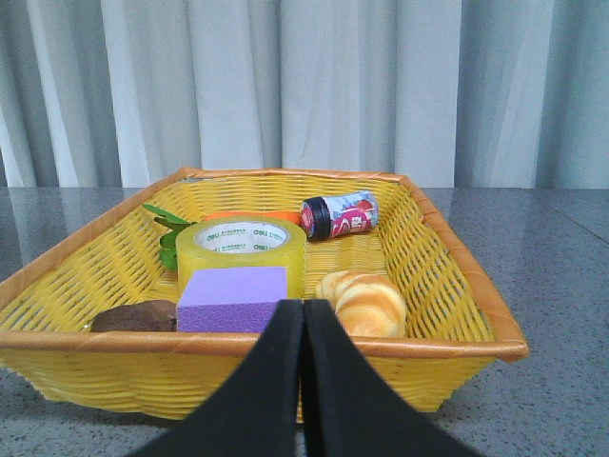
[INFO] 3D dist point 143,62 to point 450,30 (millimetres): 435
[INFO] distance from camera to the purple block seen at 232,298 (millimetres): 256
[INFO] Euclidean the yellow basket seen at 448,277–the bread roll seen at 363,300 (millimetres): 62
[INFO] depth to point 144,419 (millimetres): 270
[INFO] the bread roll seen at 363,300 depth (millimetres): 307
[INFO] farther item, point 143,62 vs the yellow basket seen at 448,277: point 143,62
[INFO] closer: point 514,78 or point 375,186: point 375,186
